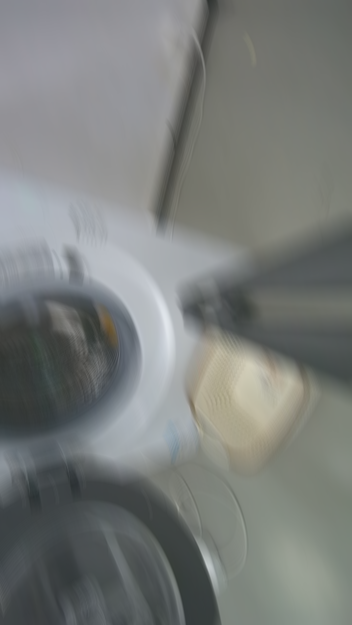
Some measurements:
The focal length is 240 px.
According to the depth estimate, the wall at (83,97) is 73 cm from the camera.
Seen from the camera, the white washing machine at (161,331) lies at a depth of 55 cm.
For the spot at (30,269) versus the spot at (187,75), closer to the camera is the spot at (30,269).
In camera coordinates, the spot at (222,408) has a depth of 66 cm.
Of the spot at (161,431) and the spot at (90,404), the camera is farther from the spot at (161,431).
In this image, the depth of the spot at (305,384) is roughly 42 cm.
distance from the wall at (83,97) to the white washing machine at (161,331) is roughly 79 cm
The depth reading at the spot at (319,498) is 52 cm.
